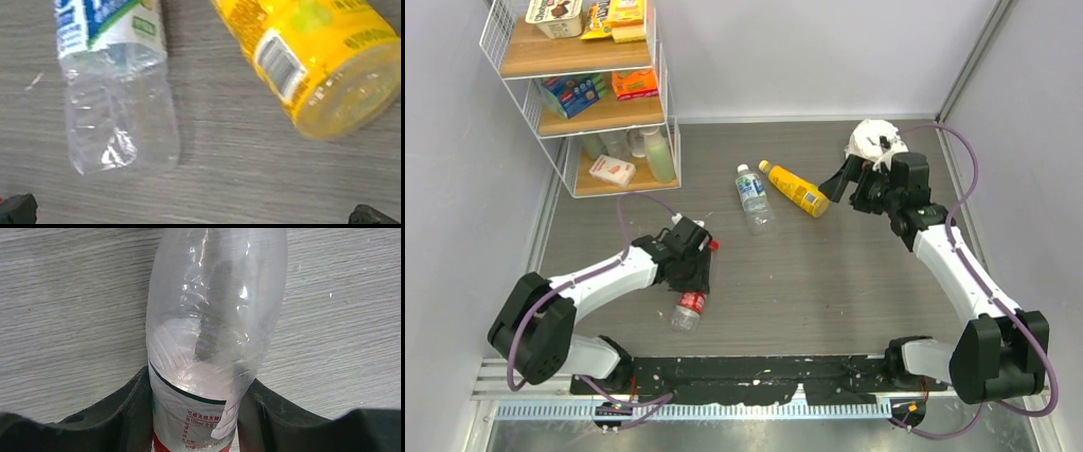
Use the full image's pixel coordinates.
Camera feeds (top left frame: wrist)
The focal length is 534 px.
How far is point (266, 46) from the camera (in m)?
0.264
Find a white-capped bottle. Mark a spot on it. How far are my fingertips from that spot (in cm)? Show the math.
Where the fingertips would meet: pixel (188, 211), depth ≈ 14.9 cm
White-capped bottle: pixel (112, 53), depth ≈ 33.3 cm
Ahead = object depth − fingertip depth = 33.3 − 14.9 = 18.4 cm
Right of the fingertips ≈ -5.1 cm
Down from the fingertips ≈ -7.7 cm
Distance = √(ahead² + right² + down²) = √(18.4² + (-5.1)² + (-7.7)²) = 20.6 cm
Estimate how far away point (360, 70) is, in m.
0.247
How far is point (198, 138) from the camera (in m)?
0.364
